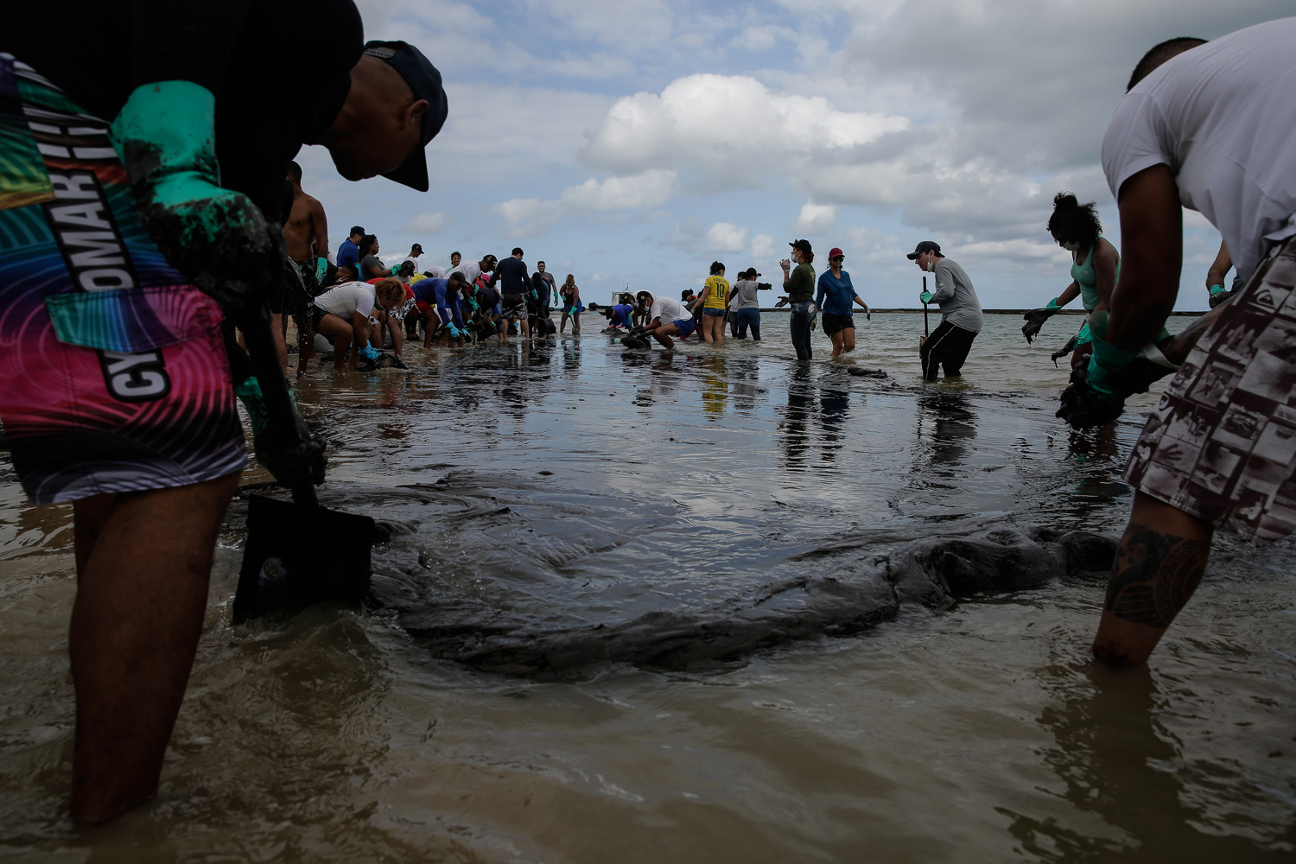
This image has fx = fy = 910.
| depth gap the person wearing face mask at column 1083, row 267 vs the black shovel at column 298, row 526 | 3.27 m |
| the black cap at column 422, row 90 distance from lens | 1.58 m |
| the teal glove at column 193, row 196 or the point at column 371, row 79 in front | the teal glove at column 193, row 196 |
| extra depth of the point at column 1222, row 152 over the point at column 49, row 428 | 0.38 m |
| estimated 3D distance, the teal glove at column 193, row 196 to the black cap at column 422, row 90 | 0.56 m |
